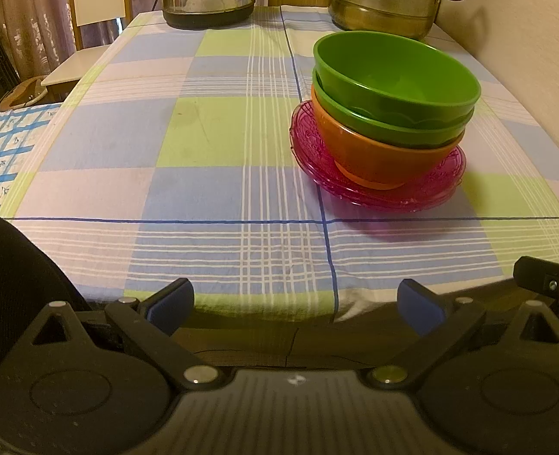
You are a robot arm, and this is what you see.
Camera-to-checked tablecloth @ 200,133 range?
0.379 m

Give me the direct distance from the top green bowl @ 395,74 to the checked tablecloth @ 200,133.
0.239 m

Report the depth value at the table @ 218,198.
0.318 m

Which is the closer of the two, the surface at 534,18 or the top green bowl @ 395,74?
the top green bowl @ 395,74

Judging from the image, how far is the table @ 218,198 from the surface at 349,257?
0.140 m

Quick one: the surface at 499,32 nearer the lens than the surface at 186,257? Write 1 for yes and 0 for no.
0

